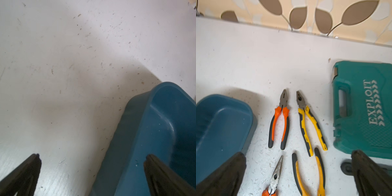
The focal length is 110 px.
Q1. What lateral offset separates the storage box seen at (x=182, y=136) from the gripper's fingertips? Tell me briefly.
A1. 18.6 centimetres to the right.

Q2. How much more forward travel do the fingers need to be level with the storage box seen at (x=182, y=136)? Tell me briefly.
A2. 10.6 centimetres or so.

